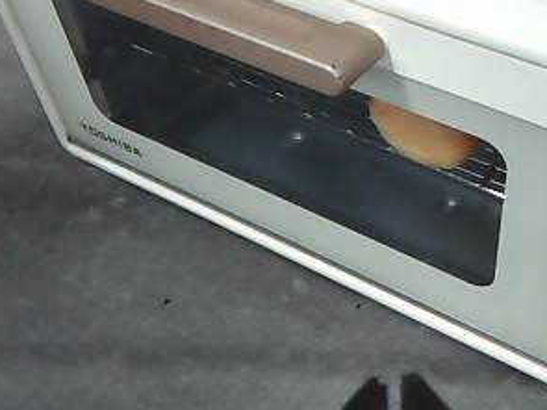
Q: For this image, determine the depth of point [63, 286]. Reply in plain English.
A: From the lens, point [63, 286] is about 18.2 in away.
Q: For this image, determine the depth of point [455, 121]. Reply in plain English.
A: From the lens, point [455, 121] is about 11.0 in away.
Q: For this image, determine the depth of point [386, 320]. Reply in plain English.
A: From the lens, point [386, 320] is about 16.6 in away.
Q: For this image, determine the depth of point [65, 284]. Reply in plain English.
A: From the lens, point [65, 284] is about 18.3 in away.
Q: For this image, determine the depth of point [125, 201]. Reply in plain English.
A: From the lens, point [125, 201] is about 19.6 in away.
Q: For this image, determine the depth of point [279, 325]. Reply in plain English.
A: From the lens, point [279, 325] is about 16.9 in away.
